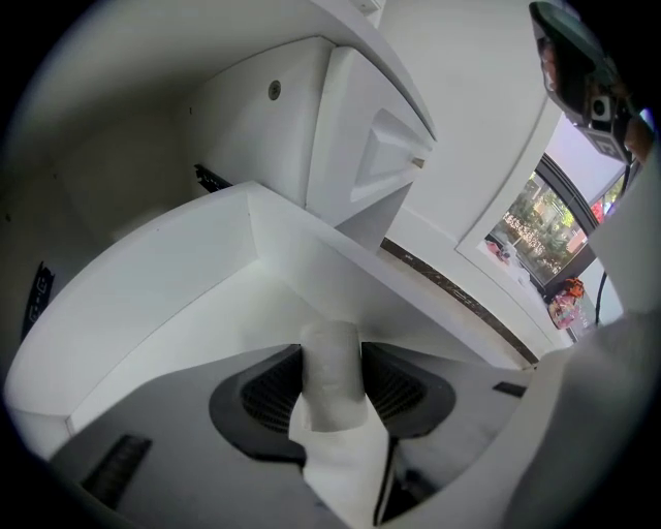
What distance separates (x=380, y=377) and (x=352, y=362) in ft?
0.073

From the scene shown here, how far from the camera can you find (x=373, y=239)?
797mm

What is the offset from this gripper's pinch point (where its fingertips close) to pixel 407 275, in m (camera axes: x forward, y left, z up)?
(0.816, -0.461, -0.024)

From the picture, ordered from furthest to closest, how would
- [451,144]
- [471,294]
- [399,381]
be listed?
[471,294], [451,144], [399,381]

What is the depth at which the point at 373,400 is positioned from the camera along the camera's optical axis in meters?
0.090

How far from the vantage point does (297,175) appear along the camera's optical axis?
96 mm

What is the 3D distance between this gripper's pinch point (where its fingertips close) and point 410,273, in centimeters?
96.4

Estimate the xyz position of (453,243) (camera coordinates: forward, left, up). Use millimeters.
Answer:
(752, -684, 111)

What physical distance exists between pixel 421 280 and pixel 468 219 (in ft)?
1.490

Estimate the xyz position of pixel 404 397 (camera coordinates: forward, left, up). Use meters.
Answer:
(0.061, -0.037, -0.069)

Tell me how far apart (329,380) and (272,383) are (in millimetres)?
41

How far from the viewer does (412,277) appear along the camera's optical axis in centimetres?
92.1

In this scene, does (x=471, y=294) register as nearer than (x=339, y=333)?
No

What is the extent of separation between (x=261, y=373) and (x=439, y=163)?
954 mm

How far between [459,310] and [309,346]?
1.123 m

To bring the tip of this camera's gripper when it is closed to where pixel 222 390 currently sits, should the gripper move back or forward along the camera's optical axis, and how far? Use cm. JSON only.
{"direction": "back", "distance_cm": 6.4}

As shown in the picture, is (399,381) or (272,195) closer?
(399,381)

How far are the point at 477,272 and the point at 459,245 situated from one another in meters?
0.215

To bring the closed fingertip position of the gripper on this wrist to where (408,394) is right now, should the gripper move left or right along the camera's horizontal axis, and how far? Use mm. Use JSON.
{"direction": "right", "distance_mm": 29}

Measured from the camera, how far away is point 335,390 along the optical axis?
89mm

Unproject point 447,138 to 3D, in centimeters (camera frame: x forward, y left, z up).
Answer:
(52.2, -54.4, 58.8)

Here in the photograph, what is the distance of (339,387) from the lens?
0.294 ft

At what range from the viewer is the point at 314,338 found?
102mm

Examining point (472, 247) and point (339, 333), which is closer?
point (339, 333)

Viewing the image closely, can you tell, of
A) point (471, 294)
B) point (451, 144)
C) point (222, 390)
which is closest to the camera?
point (222, 390)

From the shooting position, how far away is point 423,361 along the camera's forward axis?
0.068 meters

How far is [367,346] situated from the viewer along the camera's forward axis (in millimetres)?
99
